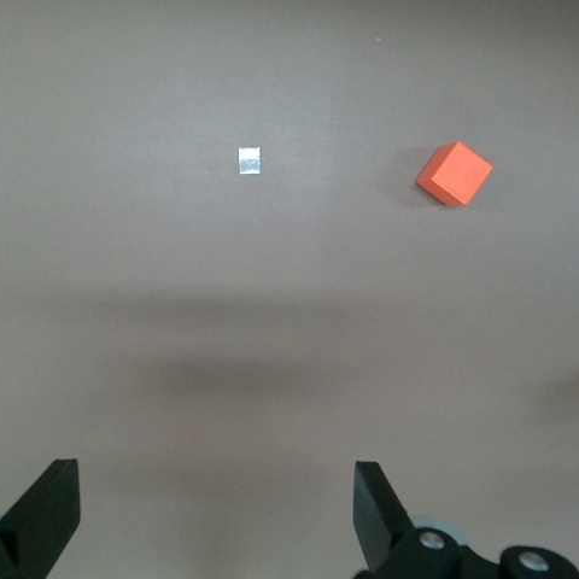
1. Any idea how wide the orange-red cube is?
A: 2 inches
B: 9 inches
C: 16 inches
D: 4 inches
A
